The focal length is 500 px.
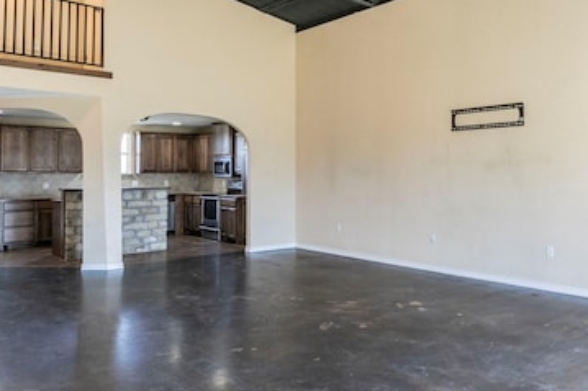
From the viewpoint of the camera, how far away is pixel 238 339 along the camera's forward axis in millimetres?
4450

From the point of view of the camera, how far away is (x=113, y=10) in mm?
7727

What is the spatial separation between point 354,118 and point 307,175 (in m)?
1.62

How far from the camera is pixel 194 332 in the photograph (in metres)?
4.68

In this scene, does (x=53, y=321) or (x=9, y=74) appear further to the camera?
(x=9, y=74)

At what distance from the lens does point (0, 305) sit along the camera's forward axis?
5954mm

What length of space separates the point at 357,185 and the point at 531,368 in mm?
5188

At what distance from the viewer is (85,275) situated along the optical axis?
7.48 metres

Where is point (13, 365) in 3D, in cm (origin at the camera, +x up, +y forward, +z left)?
(-124, 408, 201)

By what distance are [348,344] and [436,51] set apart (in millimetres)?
4591

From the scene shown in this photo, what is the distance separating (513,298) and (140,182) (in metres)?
8.49

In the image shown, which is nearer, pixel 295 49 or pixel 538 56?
pixel 538 56

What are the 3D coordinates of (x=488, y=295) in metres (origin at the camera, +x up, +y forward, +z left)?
(-1.17, 5.60, -2.28)

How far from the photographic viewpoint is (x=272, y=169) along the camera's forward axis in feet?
30.9

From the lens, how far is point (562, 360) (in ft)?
11.7

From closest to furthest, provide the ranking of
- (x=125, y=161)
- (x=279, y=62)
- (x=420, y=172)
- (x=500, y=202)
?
(x=500, y=202)
(x=420, y=172)
(x=279, y=62)
(x=125, y=161)

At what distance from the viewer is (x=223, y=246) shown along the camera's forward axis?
397 inches

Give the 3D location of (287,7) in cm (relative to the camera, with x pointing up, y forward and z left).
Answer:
(326, 878, 7)

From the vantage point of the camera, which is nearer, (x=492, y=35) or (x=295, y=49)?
(x=492, y=35)

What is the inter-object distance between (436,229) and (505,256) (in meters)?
1.17

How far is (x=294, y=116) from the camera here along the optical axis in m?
9.65

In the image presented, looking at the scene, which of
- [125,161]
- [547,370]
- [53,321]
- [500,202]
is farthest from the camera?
[125,161]

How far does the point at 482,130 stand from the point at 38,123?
8264 millimetres
